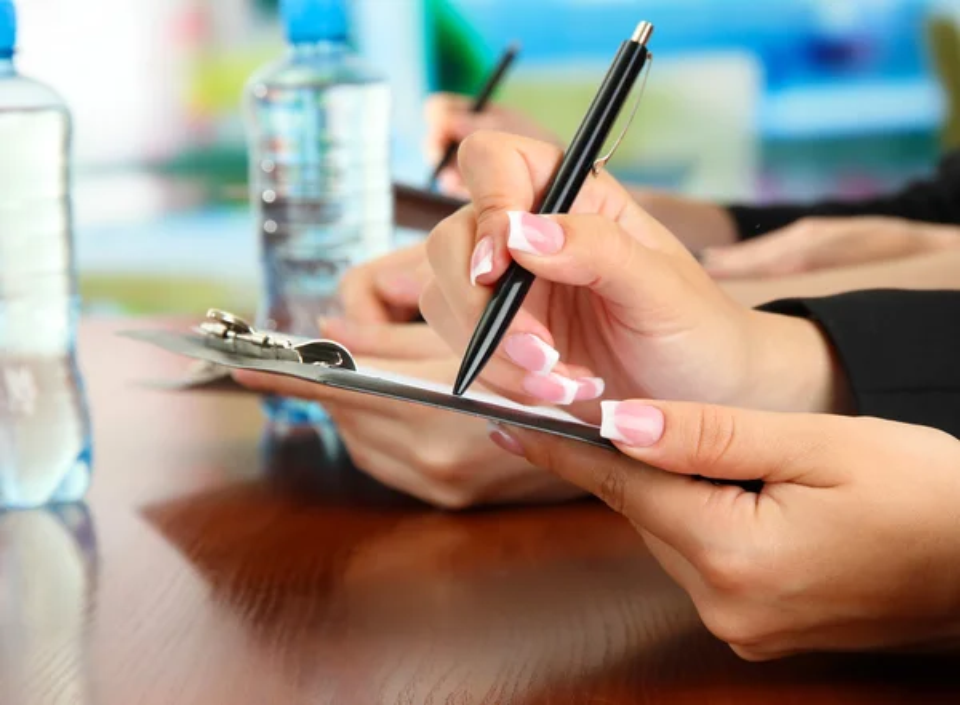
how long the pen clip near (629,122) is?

45 mm

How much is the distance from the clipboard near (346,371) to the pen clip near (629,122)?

139 mm

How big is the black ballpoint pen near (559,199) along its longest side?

140 mm

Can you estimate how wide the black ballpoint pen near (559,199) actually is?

9 mm

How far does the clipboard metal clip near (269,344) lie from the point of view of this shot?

709 mm

